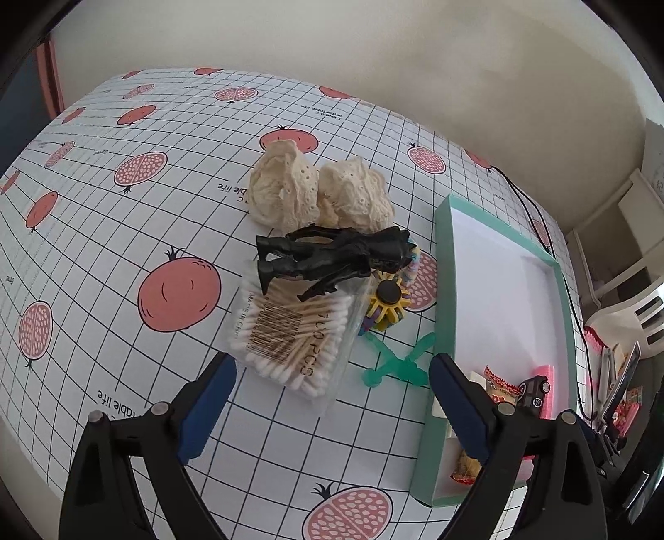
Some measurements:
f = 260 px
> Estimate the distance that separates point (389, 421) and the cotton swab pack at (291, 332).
10 cm.
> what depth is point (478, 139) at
39 cm.
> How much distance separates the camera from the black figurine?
15 cm.
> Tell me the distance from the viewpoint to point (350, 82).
40 cm.
